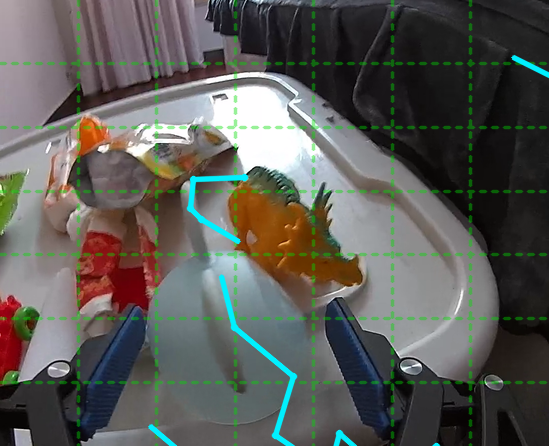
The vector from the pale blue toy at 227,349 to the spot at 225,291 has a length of 1.9 centimeters.
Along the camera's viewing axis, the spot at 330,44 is 33.8 centimeters out.
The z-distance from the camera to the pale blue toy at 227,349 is 7.7 centimeters.
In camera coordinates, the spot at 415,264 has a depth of 16.9 centimeters.
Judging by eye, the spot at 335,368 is 12.5 centimeters from the camera.
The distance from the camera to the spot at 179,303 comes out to 9.4 centimeters.
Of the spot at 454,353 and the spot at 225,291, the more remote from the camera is the spot at 454,353.
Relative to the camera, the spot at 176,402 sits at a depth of 11.4 centimeters.
